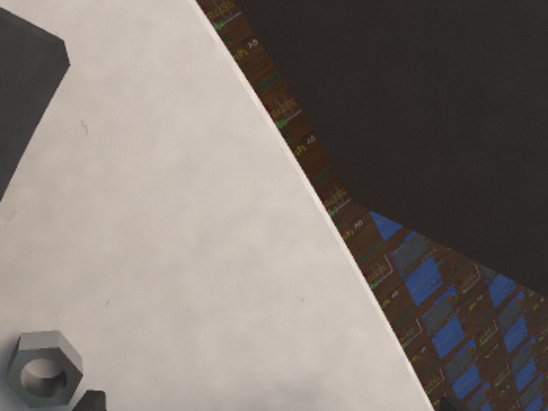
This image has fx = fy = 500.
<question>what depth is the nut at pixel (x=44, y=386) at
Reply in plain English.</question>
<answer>It's 10.5 centimeters away.</answer>
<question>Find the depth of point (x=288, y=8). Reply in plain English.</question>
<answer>81.3 centimeters.</answer>
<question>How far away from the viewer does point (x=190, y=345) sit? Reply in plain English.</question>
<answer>12.1 centimeters.</answer>
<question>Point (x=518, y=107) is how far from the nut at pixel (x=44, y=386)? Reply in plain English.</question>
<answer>Looks like 53.3 centimeters.</answer>
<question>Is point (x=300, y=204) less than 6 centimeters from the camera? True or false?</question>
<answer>false</answer>
